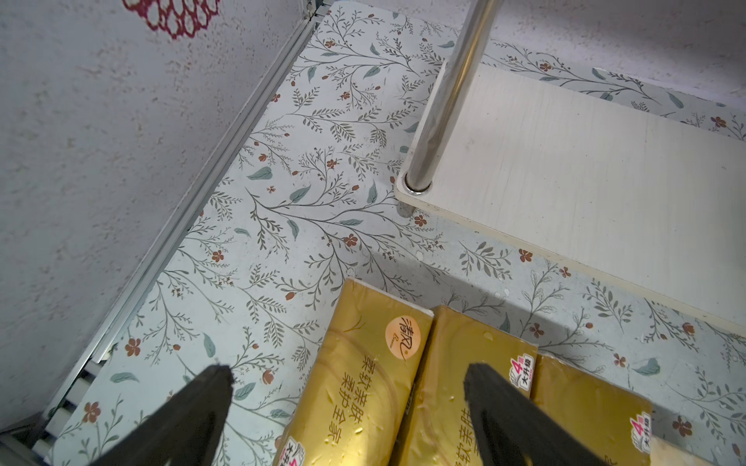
- How far away is the outermost gold pack at (343, 428) from the hand's fingertips? No need to be exact.
- 0.13 metres
